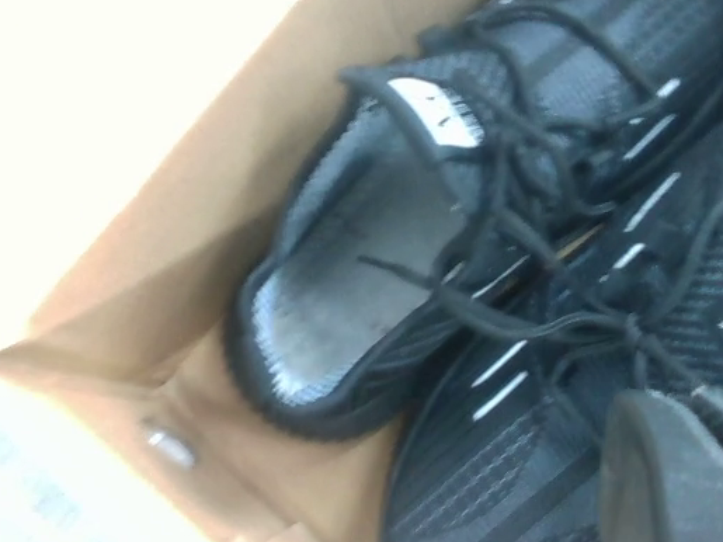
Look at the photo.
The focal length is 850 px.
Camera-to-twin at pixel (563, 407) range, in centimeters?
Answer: 29.2cm
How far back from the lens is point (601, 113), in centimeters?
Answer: 30.6cm
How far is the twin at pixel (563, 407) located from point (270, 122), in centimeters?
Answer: 14.1cm
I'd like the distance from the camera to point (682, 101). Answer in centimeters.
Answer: 31.9cm
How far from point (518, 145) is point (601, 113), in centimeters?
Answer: 4.2cm
